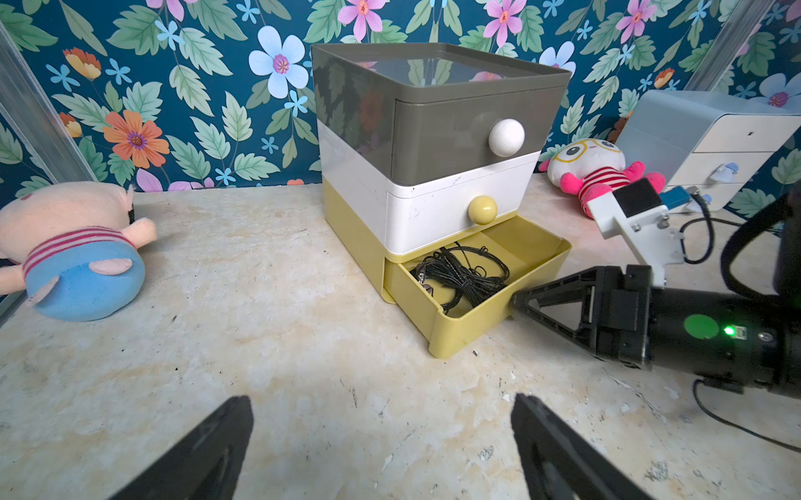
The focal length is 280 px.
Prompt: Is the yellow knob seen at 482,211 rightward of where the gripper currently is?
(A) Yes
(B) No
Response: (A) Yes

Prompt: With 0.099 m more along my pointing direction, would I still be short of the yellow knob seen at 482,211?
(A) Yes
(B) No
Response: (A) Yes

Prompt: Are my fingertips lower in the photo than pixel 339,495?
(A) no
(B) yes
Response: (A) no

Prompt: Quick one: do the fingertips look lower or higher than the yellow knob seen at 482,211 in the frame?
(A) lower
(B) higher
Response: (A) lower

